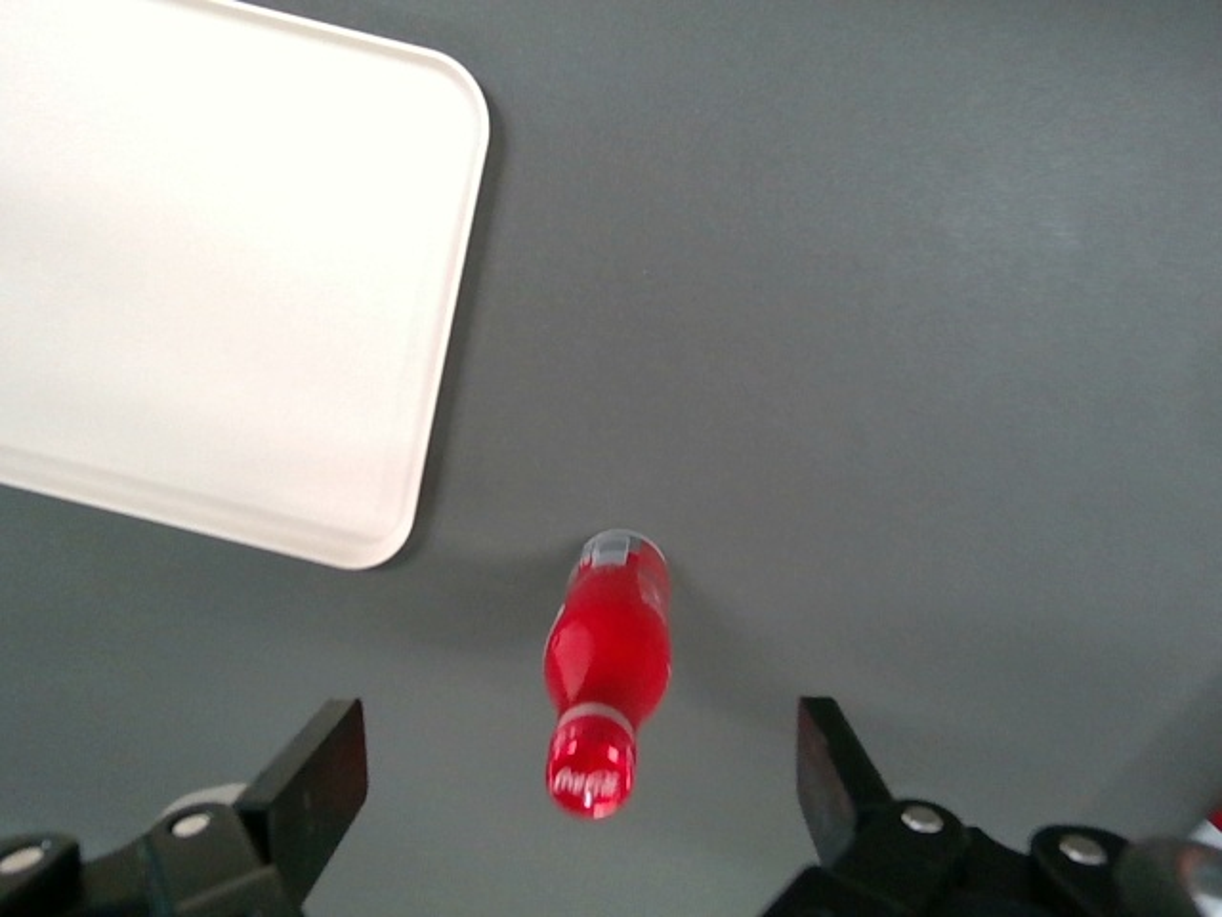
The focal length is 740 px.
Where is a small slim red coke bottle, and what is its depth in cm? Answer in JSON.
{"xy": [608, 644], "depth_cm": 28.1}
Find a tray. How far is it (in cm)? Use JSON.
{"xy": [239, 182], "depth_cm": 37.6}
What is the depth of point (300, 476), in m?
0.403
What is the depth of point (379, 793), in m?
0.439
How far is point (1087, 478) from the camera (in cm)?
39.3
